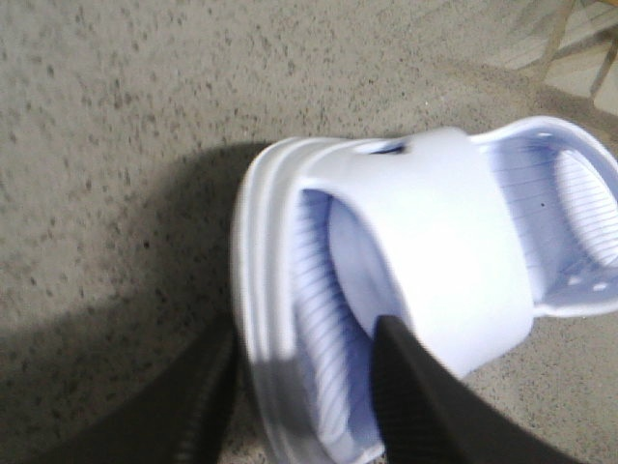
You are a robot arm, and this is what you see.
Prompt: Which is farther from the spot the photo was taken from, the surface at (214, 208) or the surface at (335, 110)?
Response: The surface at (335, 110).

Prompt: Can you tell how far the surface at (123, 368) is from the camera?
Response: 136 mm.

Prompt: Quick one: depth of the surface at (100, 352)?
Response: 133 mm.

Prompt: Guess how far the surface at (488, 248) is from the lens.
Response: 151 mm.

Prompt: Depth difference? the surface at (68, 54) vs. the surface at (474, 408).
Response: 73 mm.

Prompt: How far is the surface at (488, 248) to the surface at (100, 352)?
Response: 119 mm.

